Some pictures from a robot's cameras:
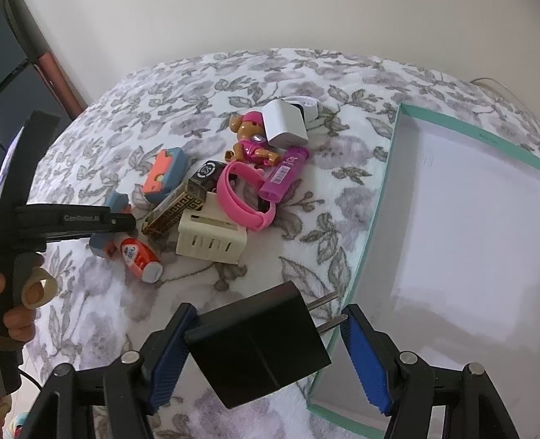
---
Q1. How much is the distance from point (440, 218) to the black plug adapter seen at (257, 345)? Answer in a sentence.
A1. The distance separating point (440, 218) and the black plug adapter seen at (257, 345) is roughly 7.3 in.

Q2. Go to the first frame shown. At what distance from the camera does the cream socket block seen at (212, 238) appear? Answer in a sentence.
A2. Measured from the camera, the cream socket block seen at (212, 238) is 7.1 in away.

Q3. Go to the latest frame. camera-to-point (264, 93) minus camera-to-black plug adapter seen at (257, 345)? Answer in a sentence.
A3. From the viewpoint, point (264, 93) is farther than the black plug adapter seen at (257, 345) by approximately 10.2 in.

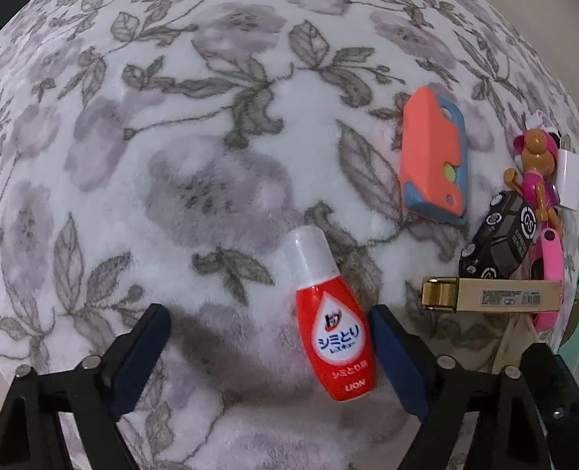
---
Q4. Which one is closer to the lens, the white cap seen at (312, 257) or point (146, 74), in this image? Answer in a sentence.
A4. From the camera's viewpoint, the closer of the white cap seen at (312, 257) and point (146, 74) is the white cap seen at (312, 257).

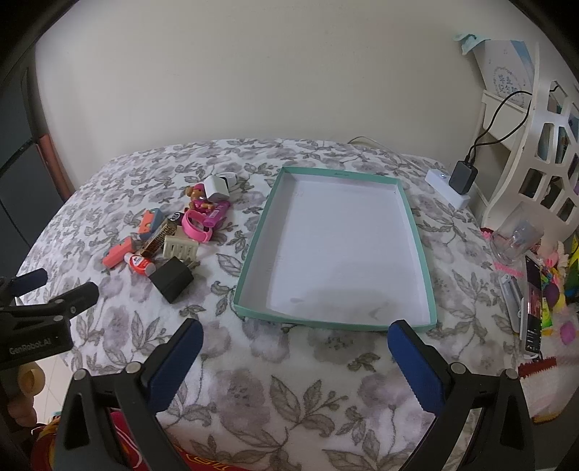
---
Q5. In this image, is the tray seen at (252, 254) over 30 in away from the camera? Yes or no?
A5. no

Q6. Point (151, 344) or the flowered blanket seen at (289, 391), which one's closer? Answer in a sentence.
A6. Looking at the flowered blanket seen at (289, 391) and point (151, 344), the camera sits closer to the flowered blanket seen at (289, 391).

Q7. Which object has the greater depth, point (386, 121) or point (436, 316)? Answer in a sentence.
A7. Measured from the camera, the farther of point (386, 121) and point (436, 316) is point (386, 121).

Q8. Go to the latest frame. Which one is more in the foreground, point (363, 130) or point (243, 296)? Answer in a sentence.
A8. Between point (363, 130) and point (243, 296), the lens is nearest to point (243, 296).

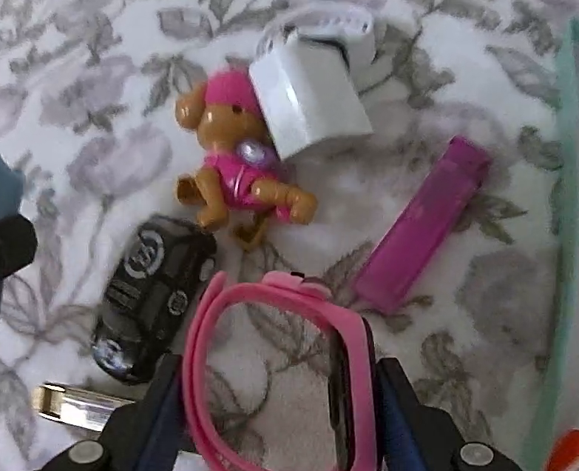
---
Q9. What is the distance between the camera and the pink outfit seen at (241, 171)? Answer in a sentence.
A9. In this image, the depth of the pink outfit seen at (241, 171) is roughly 7.1 in.

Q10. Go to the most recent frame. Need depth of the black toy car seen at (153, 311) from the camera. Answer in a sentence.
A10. Along the camera's viewing axis, the black toy car seen at (153, 311) is 6.6 in out.

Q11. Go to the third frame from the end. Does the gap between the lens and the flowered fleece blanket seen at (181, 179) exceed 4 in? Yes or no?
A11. yes

